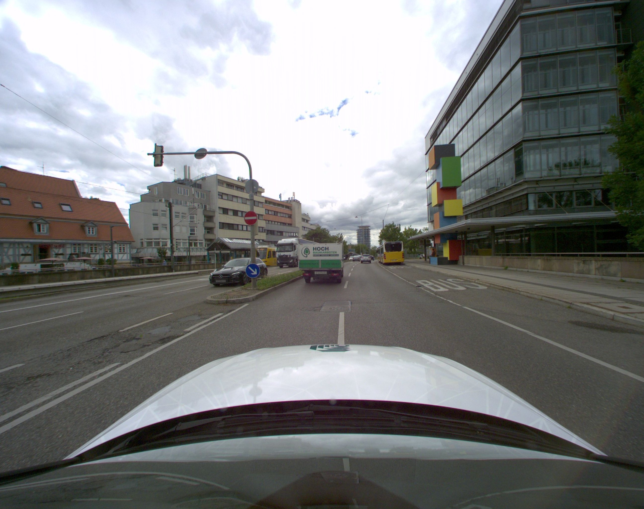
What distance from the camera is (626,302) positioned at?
5854 mm

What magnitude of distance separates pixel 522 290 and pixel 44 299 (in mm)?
18992

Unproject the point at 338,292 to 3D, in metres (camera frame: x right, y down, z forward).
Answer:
(0.49, 1.57, 9.77)

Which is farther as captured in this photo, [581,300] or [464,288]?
[464,288]

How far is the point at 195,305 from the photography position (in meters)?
7.53

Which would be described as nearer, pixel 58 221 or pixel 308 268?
pixel 308 268

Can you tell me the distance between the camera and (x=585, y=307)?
5.80 m

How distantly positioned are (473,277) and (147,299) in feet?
47.2

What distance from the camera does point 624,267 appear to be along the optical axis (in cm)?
907

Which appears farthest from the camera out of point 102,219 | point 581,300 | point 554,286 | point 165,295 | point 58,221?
point 102,219

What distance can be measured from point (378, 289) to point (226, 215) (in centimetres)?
6020

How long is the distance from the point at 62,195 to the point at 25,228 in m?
19.2

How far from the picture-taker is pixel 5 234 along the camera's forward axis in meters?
27.7

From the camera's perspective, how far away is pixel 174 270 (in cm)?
2651

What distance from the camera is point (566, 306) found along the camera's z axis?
20.7 ft

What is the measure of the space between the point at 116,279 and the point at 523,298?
24003 millimetres

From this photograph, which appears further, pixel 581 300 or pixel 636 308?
pixel 581 300

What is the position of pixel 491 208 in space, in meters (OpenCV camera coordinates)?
(17.31, -4.64, 25.25)

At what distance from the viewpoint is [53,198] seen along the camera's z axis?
34.5 metres

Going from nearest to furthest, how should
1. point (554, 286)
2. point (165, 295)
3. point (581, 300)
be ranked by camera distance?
point (581, 300)
point (554, 286)
point (165, 295)

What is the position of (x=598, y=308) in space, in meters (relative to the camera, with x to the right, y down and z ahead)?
(6.24, 1.26, 5.54)

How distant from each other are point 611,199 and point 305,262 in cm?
1394

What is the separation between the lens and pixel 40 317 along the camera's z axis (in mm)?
6542
